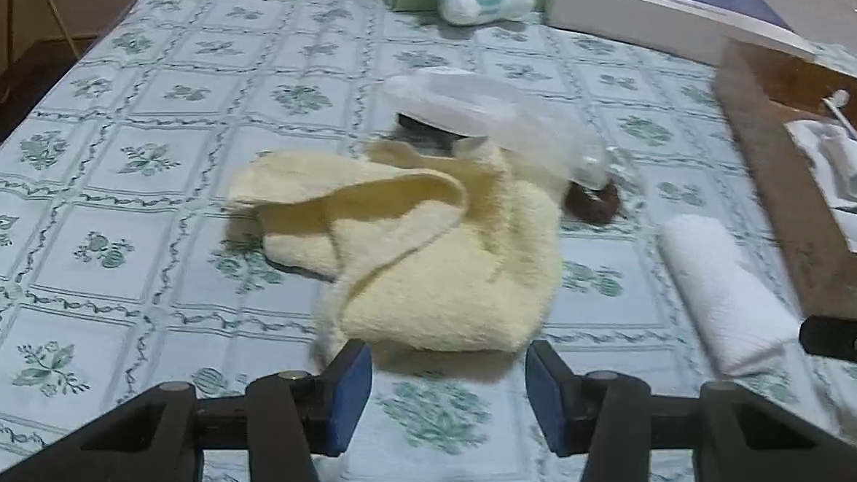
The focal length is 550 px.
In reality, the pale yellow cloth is 16.4 centimeters wide.
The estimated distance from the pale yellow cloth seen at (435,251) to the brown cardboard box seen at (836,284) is 26.8 centimeters.
